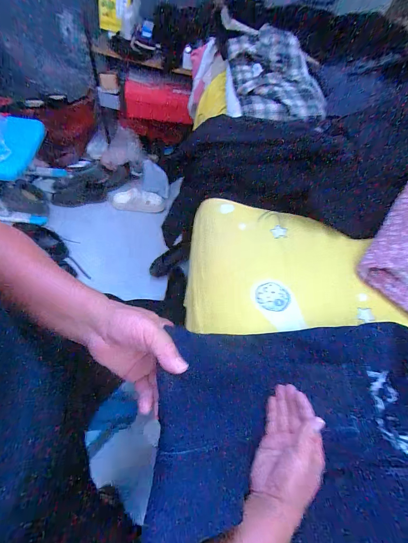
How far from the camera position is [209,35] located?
89.2 cm

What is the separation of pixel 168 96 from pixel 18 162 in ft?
2.453

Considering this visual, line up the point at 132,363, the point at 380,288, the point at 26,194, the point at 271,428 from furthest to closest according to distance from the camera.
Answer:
the point at 26,194 → the point at 380,288 → the point at 271,428 → the point at 132,363

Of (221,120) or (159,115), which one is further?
(159,115)

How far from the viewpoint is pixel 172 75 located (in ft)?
3.753

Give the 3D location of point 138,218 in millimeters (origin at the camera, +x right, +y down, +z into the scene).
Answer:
(-347, -284, 1380)

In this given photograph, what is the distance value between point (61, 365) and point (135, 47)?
4.282 feet

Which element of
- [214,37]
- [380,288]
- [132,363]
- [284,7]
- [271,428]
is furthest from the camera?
[214,37]

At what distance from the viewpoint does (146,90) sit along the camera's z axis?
1212mm

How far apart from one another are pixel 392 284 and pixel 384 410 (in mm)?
286

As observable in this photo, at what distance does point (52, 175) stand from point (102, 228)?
352 mm

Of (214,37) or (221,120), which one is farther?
(214,37)

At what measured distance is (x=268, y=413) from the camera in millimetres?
413

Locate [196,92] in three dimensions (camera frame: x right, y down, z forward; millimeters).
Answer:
(-33, -776, 1120)

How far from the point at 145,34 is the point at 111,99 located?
30.3cm

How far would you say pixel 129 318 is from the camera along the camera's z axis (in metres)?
0.299

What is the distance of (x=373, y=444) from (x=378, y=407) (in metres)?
0.054

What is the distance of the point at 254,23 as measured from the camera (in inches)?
30.66

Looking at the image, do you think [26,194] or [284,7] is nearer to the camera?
[284,7]

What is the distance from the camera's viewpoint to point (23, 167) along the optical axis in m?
1.257

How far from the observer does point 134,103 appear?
129.6 cm

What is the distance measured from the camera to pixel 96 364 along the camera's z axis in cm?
32.4

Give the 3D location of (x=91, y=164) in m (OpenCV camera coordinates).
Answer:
(-0.595, -0.565, 1.367)
